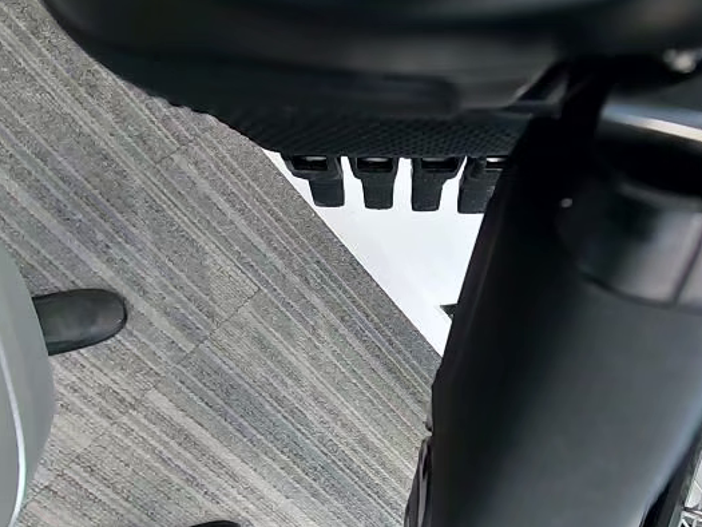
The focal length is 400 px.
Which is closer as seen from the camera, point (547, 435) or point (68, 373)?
point (547, 435)

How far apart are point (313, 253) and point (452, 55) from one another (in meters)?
0.61

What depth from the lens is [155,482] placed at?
53.7cm

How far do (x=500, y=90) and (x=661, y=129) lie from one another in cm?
1.8

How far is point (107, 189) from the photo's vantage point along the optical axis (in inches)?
21.92

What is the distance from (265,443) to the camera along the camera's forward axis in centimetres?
58.7

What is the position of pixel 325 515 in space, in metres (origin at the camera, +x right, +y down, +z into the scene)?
(-0.037, 0.383, 0.605)

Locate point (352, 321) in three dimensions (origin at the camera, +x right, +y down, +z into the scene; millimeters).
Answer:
(4, 95, 659)

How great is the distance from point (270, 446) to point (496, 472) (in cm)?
60.6

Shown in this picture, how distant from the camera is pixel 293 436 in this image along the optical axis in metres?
0.60

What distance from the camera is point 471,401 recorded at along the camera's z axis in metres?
0.05

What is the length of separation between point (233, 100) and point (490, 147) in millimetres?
45

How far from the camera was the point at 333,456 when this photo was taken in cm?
61.9

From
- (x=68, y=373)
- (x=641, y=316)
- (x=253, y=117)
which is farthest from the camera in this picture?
(x=68, y=373)

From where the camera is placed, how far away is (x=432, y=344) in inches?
27.83

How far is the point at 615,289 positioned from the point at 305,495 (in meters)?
0.67

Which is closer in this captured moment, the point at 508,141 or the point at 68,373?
the point at 508,141

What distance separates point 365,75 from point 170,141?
61.5cm

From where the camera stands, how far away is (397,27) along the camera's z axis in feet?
0.13

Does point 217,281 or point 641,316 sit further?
point 217,281

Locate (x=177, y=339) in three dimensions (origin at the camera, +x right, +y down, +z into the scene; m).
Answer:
(-0.230, 0.101, 0.564)

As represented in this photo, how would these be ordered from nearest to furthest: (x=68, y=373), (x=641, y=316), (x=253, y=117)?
(x=641, y=316) < (x=253, y=117) < (x=68, y=373)

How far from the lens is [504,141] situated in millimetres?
69
